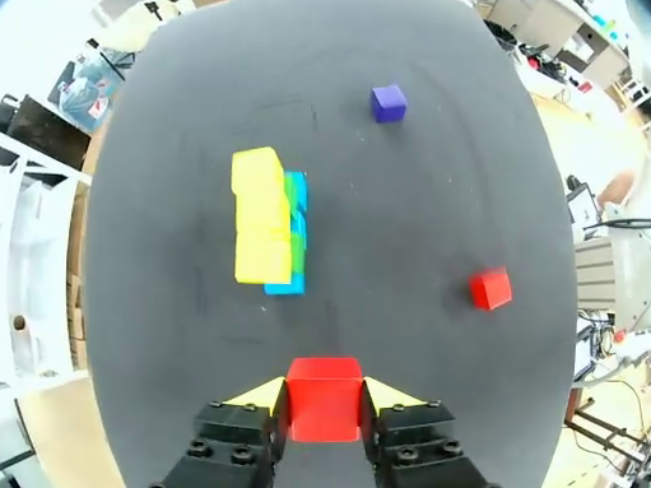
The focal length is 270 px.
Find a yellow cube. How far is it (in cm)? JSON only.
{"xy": [261, 255], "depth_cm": 16.5}
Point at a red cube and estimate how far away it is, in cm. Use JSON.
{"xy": [491, 287], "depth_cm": 21.5}
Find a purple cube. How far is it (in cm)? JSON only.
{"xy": [389, 102], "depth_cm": 22.7}
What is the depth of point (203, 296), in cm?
25.7
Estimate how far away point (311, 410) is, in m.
0.100
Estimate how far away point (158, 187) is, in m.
0.267
